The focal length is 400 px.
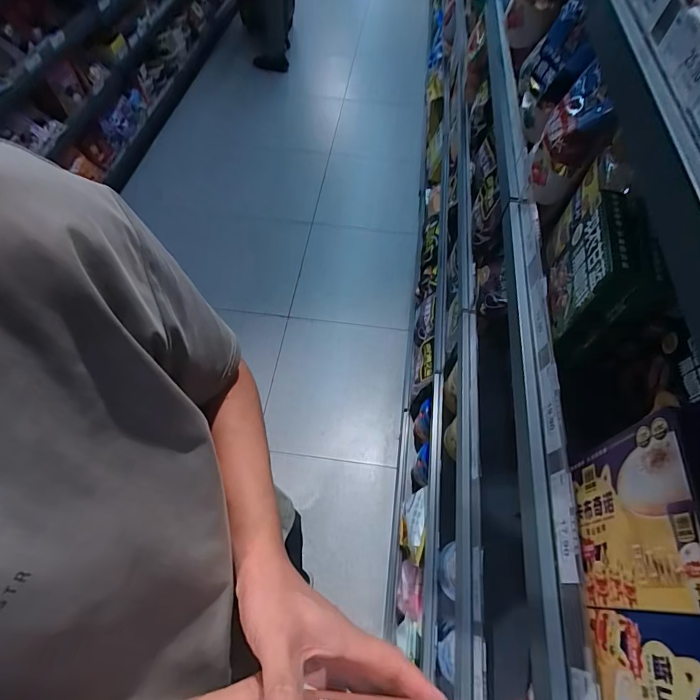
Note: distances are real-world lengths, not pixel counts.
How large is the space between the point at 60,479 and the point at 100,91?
207.7 centimetres

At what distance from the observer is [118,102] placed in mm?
1790

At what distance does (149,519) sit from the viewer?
0.250 meters

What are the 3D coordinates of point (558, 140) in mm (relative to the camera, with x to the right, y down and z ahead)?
(275, -277, 535)

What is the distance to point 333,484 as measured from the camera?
143.7cm

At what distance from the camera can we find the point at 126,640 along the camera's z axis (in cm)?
24.4

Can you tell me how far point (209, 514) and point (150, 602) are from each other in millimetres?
61

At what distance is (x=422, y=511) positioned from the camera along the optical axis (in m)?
1.083

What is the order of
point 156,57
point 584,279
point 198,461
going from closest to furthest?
point 198,461 < point 584,279 < point 156,57

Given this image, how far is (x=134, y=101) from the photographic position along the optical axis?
5.981 feet

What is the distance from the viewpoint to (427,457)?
1.207 metres

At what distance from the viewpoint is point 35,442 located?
196 mm

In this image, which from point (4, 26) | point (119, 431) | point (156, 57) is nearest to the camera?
point (119, 431)

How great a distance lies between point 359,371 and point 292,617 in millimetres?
1409

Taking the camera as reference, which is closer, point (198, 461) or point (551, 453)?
point (198, 461)

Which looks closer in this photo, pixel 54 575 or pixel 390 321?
pixel 54 575

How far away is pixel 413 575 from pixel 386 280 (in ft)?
4.167

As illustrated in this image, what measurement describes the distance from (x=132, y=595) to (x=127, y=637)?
3.3 cm

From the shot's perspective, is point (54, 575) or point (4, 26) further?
point (4, 26)

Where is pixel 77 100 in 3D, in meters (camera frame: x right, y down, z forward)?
(-1.060, -0.969, 1.574)

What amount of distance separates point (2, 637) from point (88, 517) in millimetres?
55

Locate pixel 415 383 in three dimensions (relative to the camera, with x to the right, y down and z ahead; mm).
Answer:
(217, 113, 1348)

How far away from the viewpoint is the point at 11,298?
183mm
